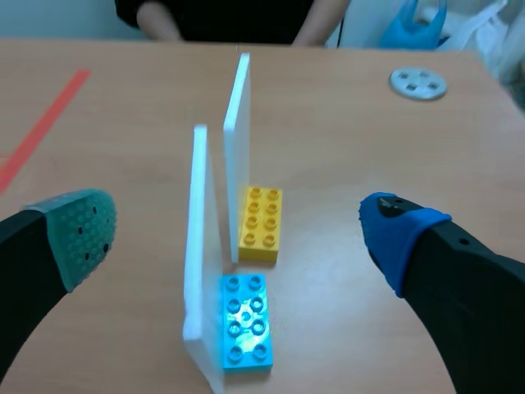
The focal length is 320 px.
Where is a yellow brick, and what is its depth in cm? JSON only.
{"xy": [259, 223], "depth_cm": 27.5}
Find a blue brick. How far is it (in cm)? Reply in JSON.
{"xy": [244, 320], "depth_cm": 22.7}
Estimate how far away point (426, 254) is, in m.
0.084
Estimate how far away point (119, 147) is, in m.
0.363
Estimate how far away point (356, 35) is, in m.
1.304
